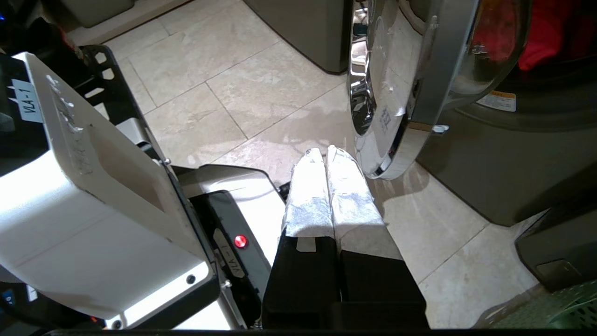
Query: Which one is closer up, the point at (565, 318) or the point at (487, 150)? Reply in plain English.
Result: The closer one is the point at (565, 318).
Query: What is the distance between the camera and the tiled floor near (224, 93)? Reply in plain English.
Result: Somewhere near 1142 mm.
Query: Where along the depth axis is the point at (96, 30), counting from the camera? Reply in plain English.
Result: 1322 mm from the camera.
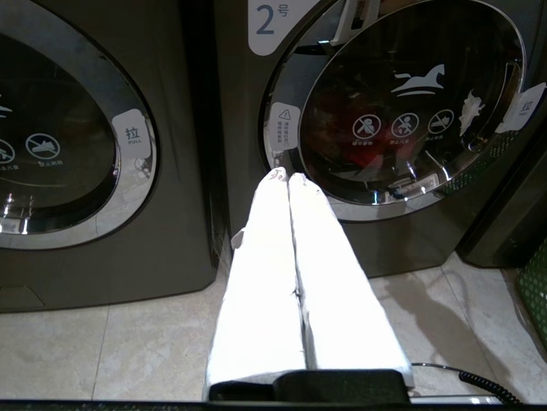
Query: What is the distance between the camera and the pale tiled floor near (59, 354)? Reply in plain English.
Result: Somewhere near 946 mm.
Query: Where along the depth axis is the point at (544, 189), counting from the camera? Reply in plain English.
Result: 927 mm from the camera.
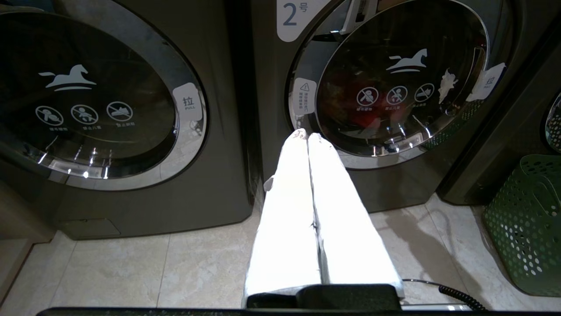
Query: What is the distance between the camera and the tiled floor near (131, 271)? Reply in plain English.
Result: Somewhere near 985 mm.
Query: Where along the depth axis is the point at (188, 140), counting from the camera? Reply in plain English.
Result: 745 mm from the camera.
